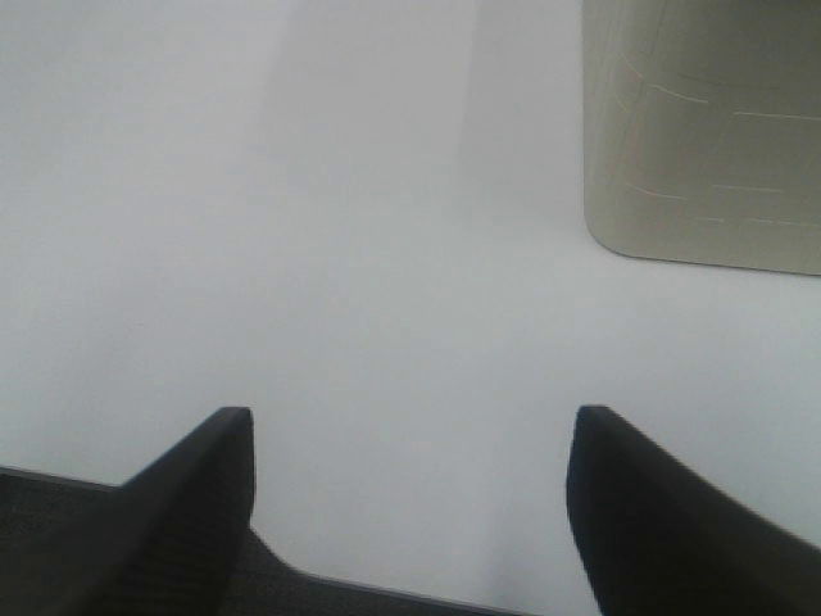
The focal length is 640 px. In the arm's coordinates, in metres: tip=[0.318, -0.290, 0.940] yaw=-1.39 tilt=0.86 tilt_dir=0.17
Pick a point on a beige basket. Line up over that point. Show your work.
Beige basket: pixel (704, 141)
Where the gripper would land: (398, 562)
Offset right in the picture ≈ 0.143 m
Offset up in the picture ≈ 0.172 m
Picture right, in the arm's axes = (cos(yaw), sin(yaw)) = (cos(-1.39), sin(-1.39)) = (0.180, -0.984)
Picture up, in the arm's axes = (-sin(yaw), cos(yaw)) = (0.984, 0.180)
Move = offset right × picture right + offset up × picture up = 0.143 × (0.180, -0.984) + 0.172 × (0.984, 0.180) = (0.195, -0.110) m
Target = tip + move = (0.318, -0.290) + (0.195, -0.110) = (0.513, -0.400) m
Distance to move = √(0.195² + (-0.110)²) = 0.224 m
Lined up to begin with (within 0.02 m)? 0.224 ≥ 0.02, so no
